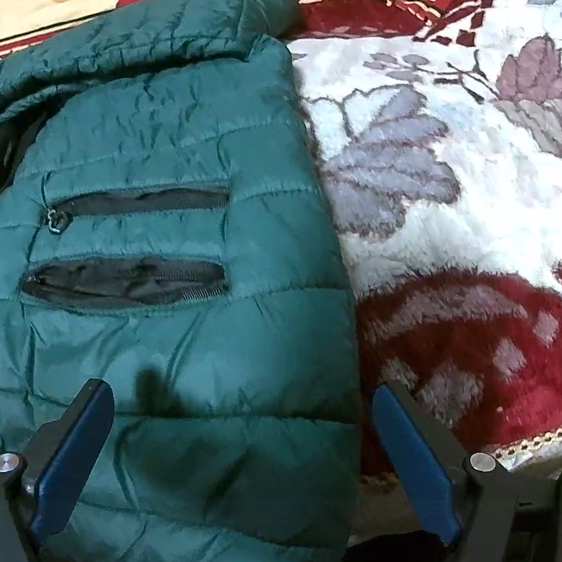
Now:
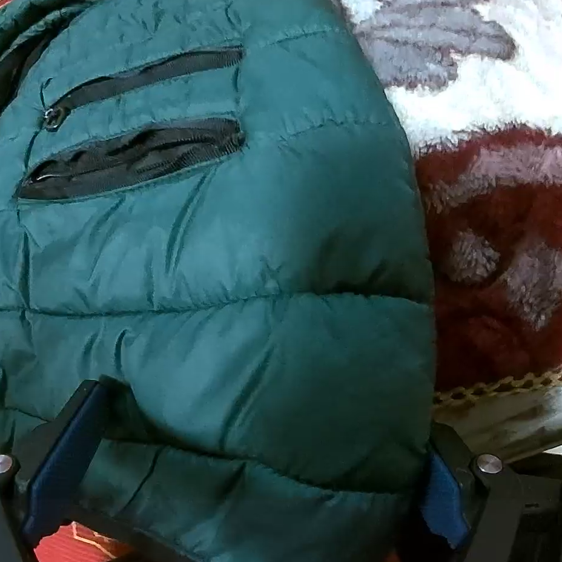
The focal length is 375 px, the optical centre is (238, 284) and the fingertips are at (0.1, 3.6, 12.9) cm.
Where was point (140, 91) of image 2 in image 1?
[140, 217]
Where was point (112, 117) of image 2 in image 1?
[114, 238]
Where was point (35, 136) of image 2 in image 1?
[37, 232]
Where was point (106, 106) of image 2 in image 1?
[109, 225]
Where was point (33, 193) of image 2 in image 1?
[38, 292]
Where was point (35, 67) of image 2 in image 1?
[33, 151]
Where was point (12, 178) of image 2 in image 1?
[15, 269]
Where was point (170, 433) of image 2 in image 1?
[160, 507]
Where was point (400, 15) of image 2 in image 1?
[365, 153]
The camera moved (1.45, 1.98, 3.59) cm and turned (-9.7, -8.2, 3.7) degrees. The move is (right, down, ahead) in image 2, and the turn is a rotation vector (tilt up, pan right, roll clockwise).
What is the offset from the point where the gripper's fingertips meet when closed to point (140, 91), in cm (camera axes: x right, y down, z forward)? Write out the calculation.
Match in image 1: (140, 217)
Lens distortion: too large to triangulate
Depth by eye ≈ 13.4 cm
Right of the camera ≈ -4.0 cm
Down from the camera ≈ -7.8 cm
Offset = (right, down, depth) - fingertips = (-4.0, -7.8, 13.4) - (0.1, 3.6, 12.9) = (-4.1, -11.4, 0.5) cm
Would closing now pinch that exact spot? no
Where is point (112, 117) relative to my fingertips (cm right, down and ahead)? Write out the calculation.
Match in image 1: (114, 238)
Lens distortion: too large to triangulate
Depth by eye ≈ 13.6 cm
Right of the camera ≈ -5.1 cm
Down from the camera ≈ -6.8 cm
Offset = (right, down, depth) - fingertips = (-5.1, -6.8, 13.6) - (0.1, 3.6, 12.9) = (-5.2, -10.4, 0.7) cm
Would closing now pinch that exact spot? no
